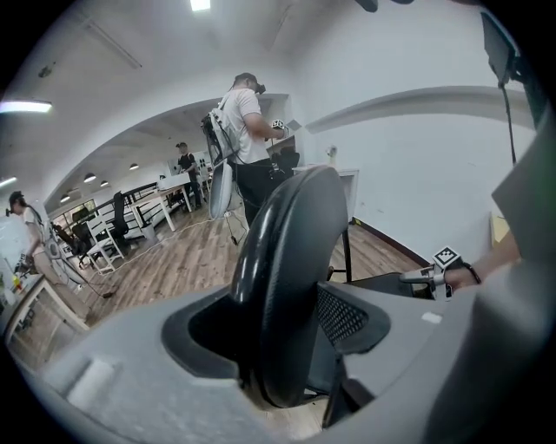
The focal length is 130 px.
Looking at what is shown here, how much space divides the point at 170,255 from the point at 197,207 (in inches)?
90.13

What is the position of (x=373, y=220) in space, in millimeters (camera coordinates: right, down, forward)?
(1215, 6, 1439)

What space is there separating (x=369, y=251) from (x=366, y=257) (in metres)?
0.117

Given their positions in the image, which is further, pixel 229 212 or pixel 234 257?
pixel 229 212

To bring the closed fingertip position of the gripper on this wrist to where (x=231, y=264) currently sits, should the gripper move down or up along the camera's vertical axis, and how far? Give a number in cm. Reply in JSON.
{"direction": "down", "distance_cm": 43.2}

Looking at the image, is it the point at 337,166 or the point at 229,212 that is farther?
the point at 229,212

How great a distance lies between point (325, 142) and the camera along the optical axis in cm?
195.0

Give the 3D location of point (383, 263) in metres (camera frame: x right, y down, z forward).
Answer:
(1.041, 0.423, 1.039)

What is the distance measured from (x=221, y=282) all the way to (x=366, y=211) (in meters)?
1.878

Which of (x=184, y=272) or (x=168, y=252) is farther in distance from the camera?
(x=168, y=252)

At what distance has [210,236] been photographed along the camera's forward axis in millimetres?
1920

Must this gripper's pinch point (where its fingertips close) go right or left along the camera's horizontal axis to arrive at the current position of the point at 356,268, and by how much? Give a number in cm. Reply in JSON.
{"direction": "right", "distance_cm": 73.0}

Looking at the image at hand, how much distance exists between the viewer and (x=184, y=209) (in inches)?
141.30

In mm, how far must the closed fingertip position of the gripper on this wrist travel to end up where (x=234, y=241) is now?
1713

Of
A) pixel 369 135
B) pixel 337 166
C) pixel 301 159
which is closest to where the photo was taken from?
pixel 369 135

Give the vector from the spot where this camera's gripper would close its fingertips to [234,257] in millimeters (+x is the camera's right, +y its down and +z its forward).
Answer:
(-507, 377, 1335)

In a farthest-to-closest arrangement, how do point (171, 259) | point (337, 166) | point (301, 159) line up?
point (301, 159), point (337, 166), point (171, 259)

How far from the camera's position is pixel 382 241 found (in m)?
1.309

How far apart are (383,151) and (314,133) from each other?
1.452 m

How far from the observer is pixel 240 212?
2.737 meters

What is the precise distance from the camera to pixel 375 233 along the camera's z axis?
1421 mm

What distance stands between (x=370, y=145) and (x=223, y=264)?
2.155 m

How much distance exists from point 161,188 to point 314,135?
11.494 feet

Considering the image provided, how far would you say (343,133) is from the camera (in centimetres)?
151.7

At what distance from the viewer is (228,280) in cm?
113.5

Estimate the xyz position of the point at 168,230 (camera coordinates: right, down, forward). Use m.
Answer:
(-2.307, 0.215, 2.323)

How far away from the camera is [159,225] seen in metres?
2.685
